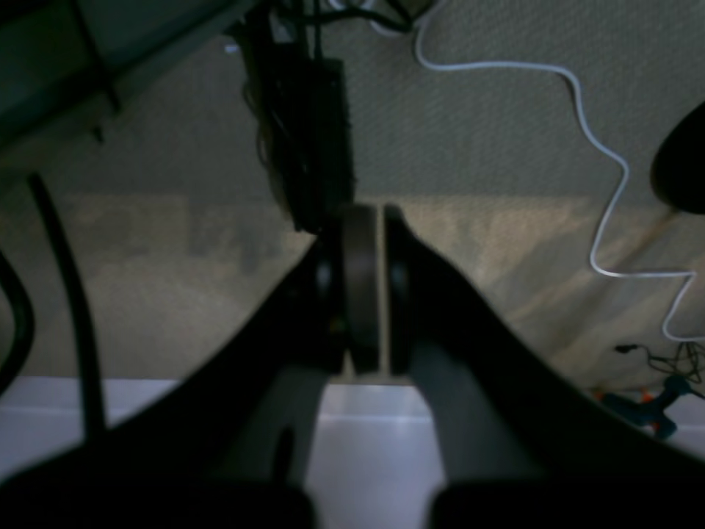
1. What's the z-distance of the spot at pixel [401, 177] from the camera? Tell me briefly.
It's 63.1 cm away.
2. Please tell me whether the spot at pixel [515, 304] or the spot at pixel [452, 212] is farther from the camera. Tell me briefly.
The spot at pixel [515, 304] lies farther out.
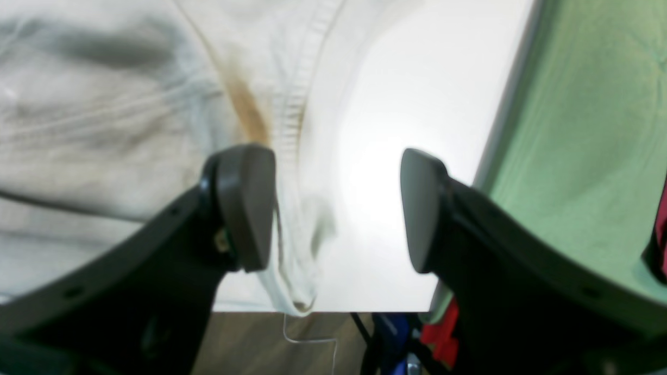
3. What's the z-distance of the spot at pixel [335, 33] from the camera? Tell me briefly.
It's 15.2 cm away.
4. Please tell me whether the spot at pixel [481, 151] or the spot at pixel [332, 127] is farther from the camera. Tell me briefly.
The spot at pixel [481, 151] lies farther out.
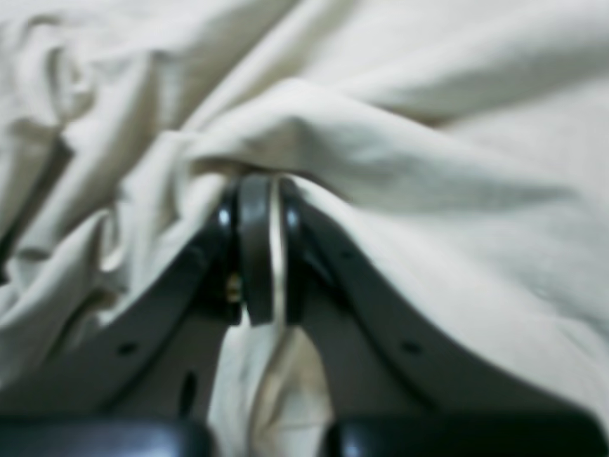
5. What's the z-distance of the spot at pixel [391, 299] from the camera? Tell me briefly.
It's 7.2 cm away.
6. Please tell me whether the spot at pixel [135, 315] or the spot at pixel [595, 64] is farther from the camera. Tell me briefly.
The spot at pixel [595, 64] lies farther out.
